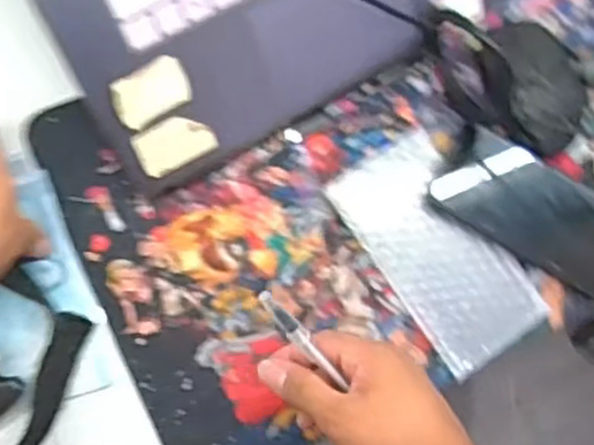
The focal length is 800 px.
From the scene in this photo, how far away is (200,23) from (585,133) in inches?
11.86

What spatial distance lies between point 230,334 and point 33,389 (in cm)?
13.7

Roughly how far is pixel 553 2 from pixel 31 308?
1.498ft

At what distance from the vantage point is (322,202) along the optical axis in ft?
1.946

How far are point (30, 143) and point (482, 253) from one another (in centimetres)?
33.6

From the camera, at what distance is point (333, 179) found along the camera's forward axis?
1.967ft

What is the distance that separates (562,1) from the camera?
0.646m

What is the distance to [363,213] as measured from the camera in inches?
23.08

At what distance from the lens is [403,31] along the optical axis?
1.955 feet

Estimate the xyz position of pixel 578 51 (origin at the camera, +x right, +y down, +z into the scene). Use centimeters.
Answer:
(22.0, -13.2, 63.5)

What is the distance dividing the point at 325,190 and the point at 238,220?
67 millimetres

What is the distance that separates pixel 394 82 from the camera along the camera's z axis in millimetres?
622

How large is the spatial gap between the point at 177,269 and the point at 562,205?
29.1cm

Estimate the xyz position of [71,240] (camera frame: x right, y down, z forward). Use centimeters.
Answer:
(-15.9, 1.5, 57.7)

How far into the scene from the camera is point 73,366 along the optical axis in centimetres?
55.2

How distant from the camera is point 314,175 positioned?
1.973 feet

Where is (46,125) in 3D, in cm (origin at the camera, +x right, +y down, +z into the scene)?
(-17.7, -6.6, 58.8)

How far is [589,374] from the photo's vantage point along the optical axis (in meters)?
1.304
